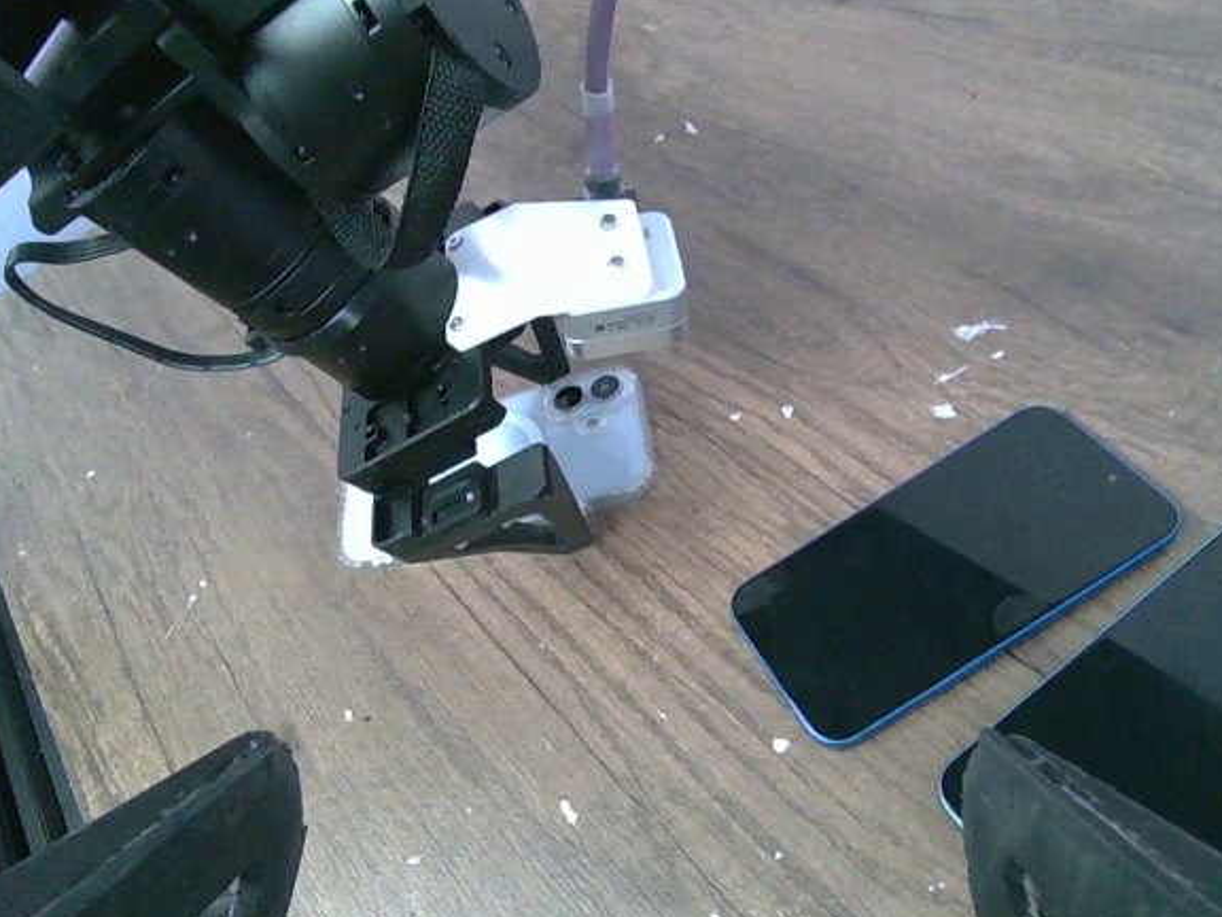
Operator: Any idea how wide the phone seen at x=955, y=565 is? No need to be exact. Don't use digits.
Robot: seven centimetres
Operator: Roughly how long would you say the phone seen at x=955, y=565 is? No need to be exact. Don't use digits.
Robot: fifteen centimetres
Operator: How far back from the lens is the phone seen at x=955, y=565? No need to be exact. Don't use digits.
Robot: twenty-nine centimetres
